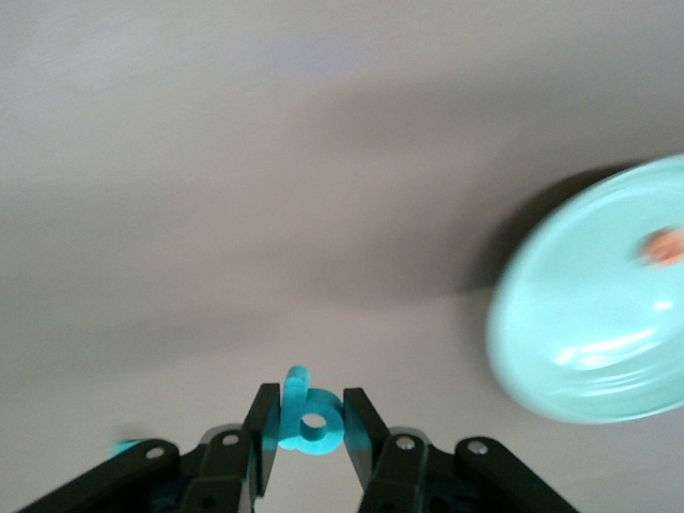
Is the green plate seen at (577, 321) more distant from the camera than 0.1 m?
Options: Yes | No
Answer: Yes
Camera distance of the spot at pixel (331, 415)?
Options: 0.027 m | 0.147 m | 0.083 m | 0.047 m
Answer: 0.147 m
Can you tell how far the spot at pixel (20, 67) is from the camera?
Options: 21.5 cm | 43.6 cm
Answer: 21.5 cm
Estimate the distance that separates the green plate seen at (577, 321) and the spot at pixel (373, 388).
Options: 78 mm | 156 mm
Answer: 156 mm
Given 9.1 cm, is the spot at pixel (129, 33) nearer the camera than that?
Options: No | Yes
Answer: No
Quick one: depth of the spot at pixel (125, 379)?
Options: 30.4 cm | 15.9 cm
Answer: 30.4 cm
